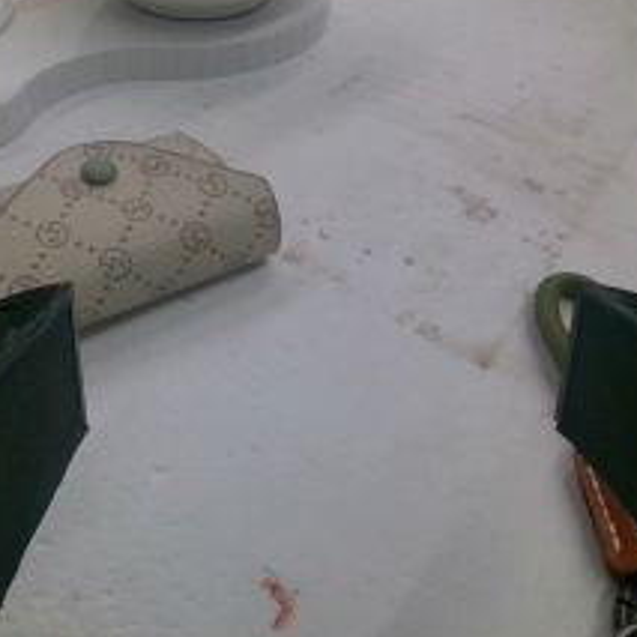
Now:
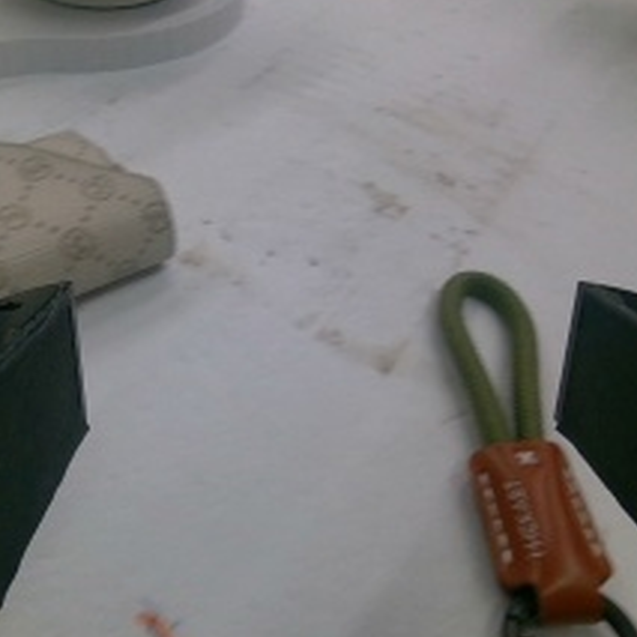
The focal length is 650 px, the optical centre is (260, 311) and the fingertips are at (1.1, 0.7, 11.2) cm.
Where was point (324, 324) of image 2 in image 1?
[422, 320]
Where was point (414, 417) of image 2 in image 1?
[515, 410]
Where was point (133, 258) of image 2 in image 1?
[243, 252]
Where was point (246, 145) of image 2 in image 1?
[338, 149]
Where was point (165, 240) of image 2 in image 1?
[273, 236]
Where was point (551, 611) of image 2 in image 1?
out of view
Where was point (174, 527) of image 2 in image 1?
[290, 503]
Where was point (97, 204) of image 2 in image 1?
[212, 200]
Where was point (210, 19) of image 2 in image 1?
[298, 30]
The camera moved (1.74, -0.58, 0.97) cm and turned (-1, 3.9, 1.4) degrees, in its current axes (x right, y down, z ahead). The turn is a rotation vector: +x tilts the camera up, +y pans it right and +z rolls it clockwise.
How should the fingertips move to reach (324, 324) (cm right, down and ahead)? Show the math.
In image 1: (422, 320)
Lens distortion: small
With the camera's turn undone = (422, 320) rotated by (1, -3.9, -1.4) degrees = (376, 305)
Disparity in x = 376 - 324 = 52 px
Pixels from centre = 376 - 260 = 116 px
Depth = (focal length · move right - pixels from centre · move ahead) / disparity = (650 · 1.74 - 116 · 0.97) / 52 = (1131 - 112.52) / 52 = 1018.48 / 52 = 19.6 cm
Right of the camera = (x - centre x) · depth / focal length = (324 - 260) · 19.6 / 650 = 1.9 cm
Down from the camera = (y - centre y) · depth / focal length = (324 - 311) · 19.6 / 650 = 0.4 cm
Offset = (right, down, depth) - fingertips = (1.9, 0.4, 19.6) - (1.1, 0.7, 11.2) = (0.8, -0.3, 8.4) cm
Between the fingers? no
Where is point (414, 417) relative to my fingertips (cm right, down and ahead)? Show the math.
In image 1: (515, 410)
Lens distortion: small
With the camera's turn undone = (515, 410) rotated by (1, -3.9, -1.4) degrees = (467, 391)
Disparity in x = 467 - 414 = 53 px
Pixels from centre = 467 - 260 = 207 px
Depth = (focal length · move right - pixels from centre · move ahead) / disparity = (650 · 1.74 - 207 · 0.97) / 53 = (1131 - 200.79) / 53 = 930.21 / 53 = 17.6 cm
Right of the camera = (x - centre x) · depth / focal length = (414 - 260) · 17.6 / 650 = 4.2 cm
Down from the camera = (y - centre y) · depth / focal length = (417 - 311) · 17.6 / 650 = 2.9 cm
Offset = (right, down, depth) - fingertips = (4.2, 2.9, 17.6) - (1.1, 0.7, 11.2) = (3.1, 2.2, 6.4) cm
Between the fingers? no
